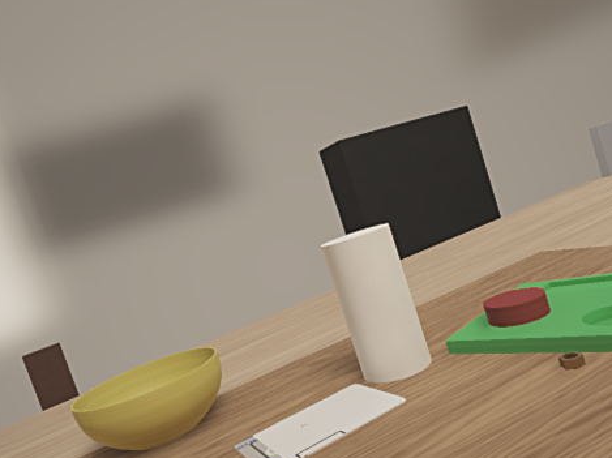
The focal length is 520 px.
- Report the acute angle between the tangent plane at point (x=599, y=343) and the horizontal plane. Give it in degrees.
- 90 deg
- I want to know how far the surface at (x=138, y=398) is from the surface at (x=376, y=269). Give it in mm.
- 160 mm
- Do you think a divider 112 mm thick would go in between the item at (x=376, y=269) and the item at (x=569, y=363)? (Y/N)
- N
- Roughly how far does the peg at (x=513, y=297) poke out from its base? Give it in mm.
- 13 mm
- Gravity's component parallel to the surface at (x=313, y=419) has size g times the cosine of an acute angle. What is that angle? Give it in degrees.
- 90 deg
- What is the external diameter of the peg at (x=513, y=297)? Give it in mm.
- 37 mm
